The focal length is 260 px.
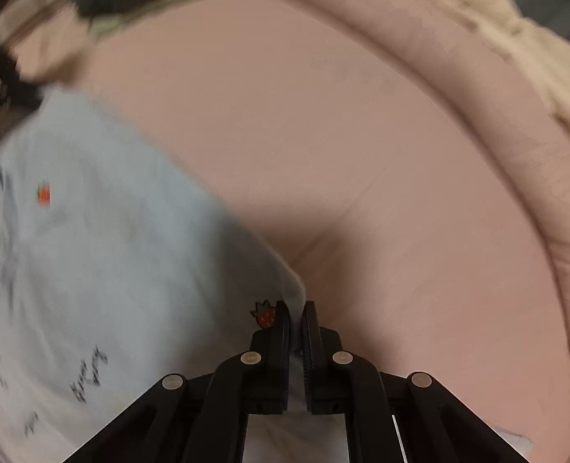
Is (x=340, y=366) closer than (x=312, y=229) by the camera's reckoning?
Yes

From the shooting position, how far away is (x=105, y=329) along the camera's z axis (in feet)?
0.33

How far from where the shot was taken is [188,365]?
0.11 m

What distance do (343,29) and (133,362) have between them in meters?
0.33

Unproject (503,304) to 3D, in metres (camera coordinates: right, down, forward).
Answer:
(0.188, 0.061, 0.155)

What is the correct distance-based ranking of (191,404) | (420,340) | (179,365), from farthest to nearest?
1. (420,340)
2. (179,365)
3. (191,404)

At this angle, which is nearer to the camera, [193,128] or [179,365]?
[179,365]

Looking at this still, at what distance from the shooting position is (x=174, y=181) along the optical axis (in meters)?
0.14

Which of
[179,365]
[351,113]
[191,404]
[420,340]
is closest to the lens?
[191,404]

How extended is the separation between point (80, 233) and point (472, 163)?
1.013 feet

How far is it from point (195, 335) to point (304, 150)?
0.12 m

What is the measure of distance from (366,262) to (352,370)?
0.09 meters

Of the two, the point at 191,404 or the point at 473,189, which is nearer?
the point at 191,404

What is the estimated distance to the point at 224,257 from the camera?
127mm

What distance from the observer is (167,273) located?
12.0cm

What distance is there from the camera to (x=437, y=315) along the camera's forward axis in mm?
143

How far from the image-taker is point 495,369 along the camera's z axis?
0.14 m

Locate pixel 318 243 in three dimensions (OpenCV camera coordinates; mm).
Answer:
(19, 6, 143)

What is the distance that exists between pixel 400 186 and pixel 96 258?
0.642 ft

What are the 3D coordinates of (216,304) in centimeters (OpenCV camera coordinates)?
(-3.4, 3.6, 11.9)

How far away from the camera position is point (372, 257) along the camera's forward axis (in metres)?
0.15

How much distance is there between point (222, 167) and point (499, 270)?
234 millimetres

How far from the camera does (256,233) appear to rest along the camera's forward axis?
0.14 meters
